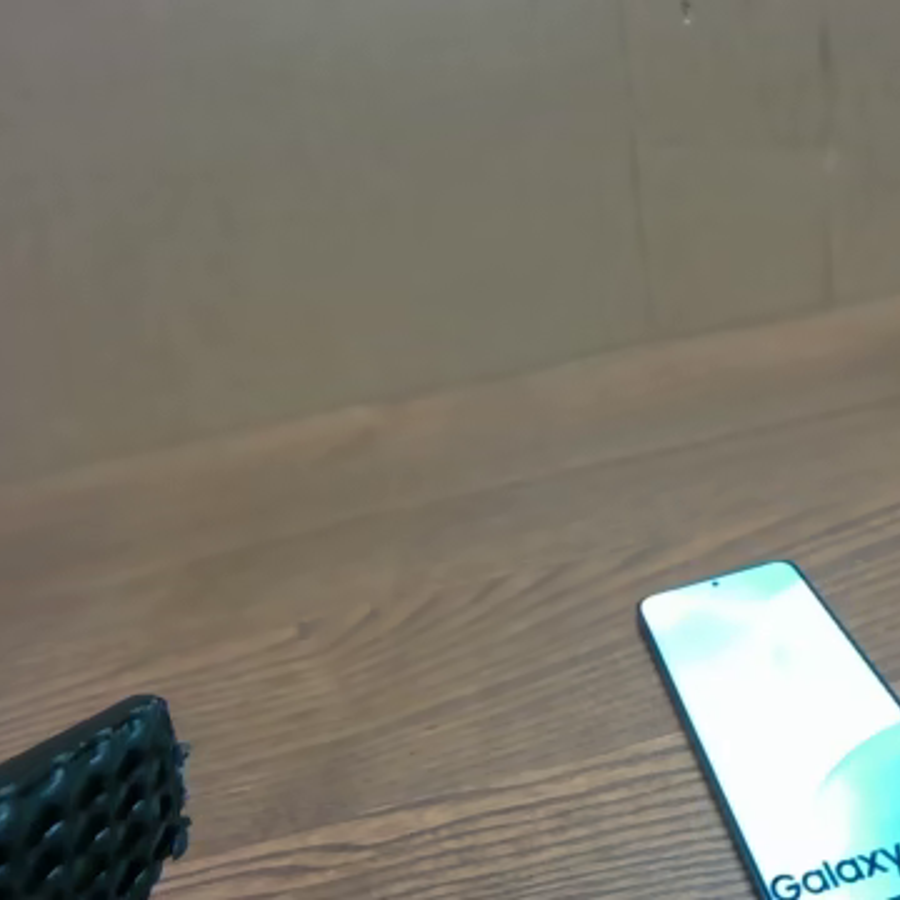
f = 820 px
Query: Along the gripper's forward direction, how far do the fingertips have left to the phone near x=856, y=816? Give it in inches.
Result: 4.2 inches
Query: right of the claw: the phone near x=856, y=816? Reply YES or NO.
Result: YES
